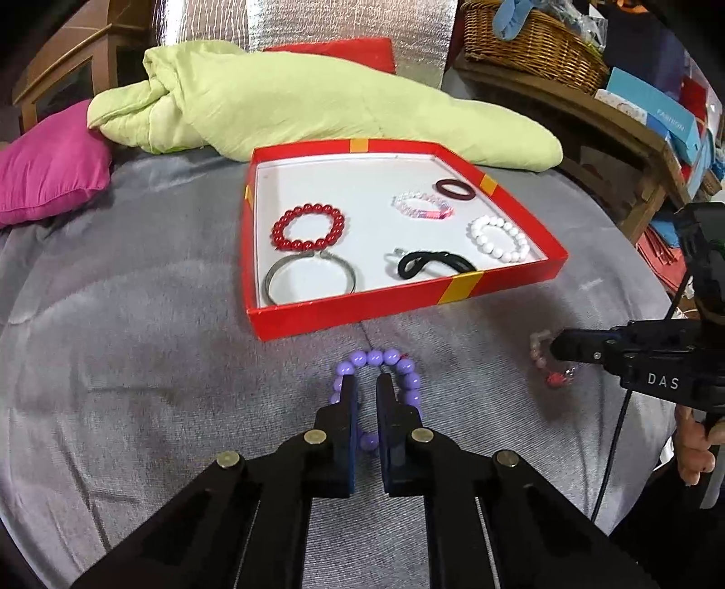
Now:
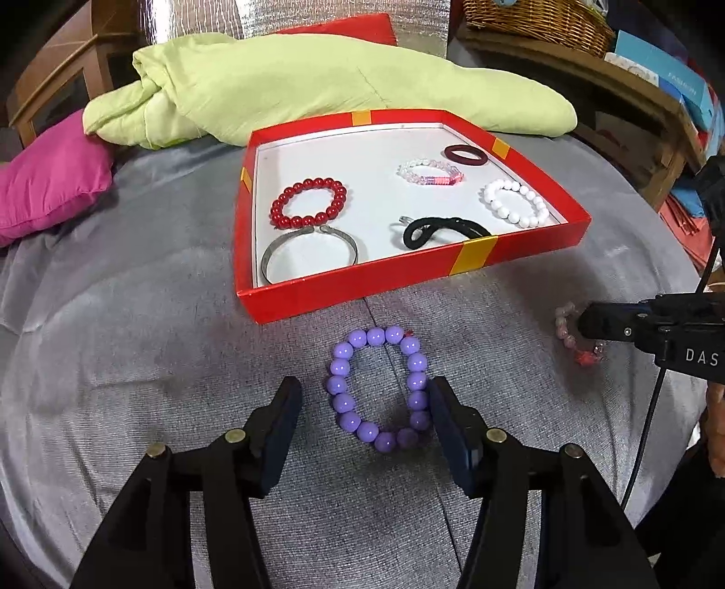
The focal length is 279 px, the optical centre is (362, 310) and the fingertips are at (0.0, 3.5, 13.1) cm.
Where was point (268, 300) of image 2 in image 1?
[272, 319]
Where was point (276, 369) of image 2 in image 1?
[280, 383]
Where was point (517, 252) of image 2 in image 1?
[500, 285]
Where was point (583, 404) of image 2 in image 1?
[556, 421]
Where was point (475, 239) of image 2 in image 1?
[463, 274]
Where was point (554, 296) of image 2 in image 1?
[531, 324]
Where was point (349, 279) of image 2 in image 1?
[348, 305]
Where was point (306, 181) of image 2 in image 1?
[305, 205]
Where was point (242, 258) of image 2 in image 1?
[246, 277]
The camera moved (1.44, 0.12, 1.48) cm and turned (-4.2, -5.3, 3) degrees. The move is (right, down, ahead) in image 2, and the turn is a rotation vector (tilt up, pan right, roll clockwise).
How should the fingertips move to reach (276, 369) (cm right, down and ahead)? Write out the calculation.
In image 1: (280, 383)
Lens distortion: small
Corrected for the turn = (280, 383) rotated by (4.2, 5.3, -3) degrees = (312, 364)
Disparity in x = 312 - 276 = 36 px
Pixels from centre = 312 - 362 = -50 px
Depth = (focal length * move right - pixels from centre * move ahead) / disparity = (279 * 1.44 - (-50) * 1.48) / 36 = (401.76 - (-74)) / 36 = 475.76 / 36 = 13.2 cm
Right of the camera ≈ -4.3 cm
Down from the camera ≈ 2.9 cm
Offset = (right, down, depth) - fingertips = (-4.3, 2.9, 13.2) - (0.0, 3.5, 13.1) = (-4.3, -0.6, 0.1) cm
Between the fingers? maybe
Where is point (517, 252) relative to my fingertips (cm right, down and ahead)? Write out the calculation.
In image 1: (500, 285)
Lens distortion: too large to triangulate
Estimated depth ≈ 16.7 cm
Right of the camera ≈ 10.7 cm
Down from the camera ≈ -4.0 cm
Offset = (right, down, depth) - fingertips = (10.7, -4.0, 16.7) - (0.0, 3.5, 13.1) = (10.7, -7.5, 3.6) cm
Between the fingers? no
